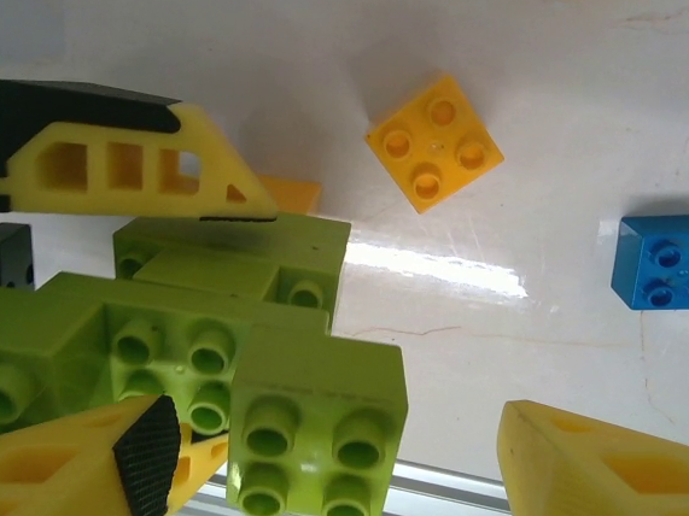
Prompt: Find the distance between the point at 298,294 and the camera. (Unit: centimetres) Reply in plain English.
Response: 12.2 cm from the camera.

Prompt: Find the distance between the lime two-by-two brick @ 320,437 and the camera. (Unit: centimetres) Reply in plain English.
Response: 8.5 cm from the camera.

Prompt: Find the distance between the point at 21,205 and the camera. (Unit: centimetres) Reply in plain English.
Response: 9.1 cm from the camera.

